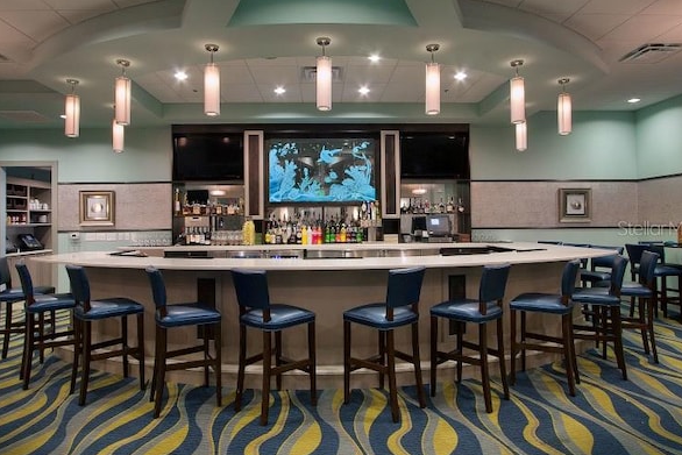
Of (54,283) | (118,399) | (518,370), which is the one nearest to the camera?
(118,399)

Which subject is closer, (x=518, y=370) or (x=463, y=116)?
(x=518, y=370)

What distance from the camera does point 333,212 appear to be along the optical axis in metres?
7.50

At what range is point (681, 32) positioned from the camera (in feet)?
15.0

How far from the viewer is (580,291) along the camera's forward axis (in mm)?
4006

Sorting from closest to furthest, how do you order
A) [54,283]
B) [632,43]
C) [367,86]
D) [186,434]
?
[186,434]
[632,43]
[367,86]
[54,283]

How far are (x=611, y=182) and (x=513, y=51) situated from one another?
448 centimetres

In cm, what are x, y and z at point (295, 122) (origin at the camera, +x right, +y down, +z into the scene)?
(-76, -173, 711)

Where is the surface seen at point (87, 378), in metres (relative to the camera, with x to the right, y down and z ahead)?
(-1.94, 1.16, 3.26)

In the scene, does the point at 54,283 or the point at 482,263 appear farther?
the point at 54,283

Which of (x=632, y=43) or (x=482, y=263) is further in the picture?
(x=632, y=43)

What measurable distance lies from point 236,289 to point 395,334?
4.57 ft

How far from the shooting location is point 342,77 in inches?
225

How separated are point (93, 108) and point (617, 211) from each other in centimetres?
852

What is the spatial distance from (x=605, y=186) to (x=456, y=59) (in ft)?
15.2

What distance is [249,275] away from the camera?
2.89 meters

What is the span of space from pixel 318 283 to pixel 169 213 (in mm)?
4647

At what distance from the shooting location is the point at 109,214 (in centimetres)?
720

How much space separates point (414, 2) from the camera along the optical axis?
3477 mm

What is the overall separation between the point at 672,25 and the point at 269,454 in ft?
17.7

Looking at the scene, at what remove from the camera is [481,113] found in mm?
6900

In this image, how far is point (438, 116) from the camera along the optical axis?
7.06m

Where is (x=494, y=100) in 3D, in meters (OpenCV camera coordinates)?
(2.25, -1.87, 6.40)
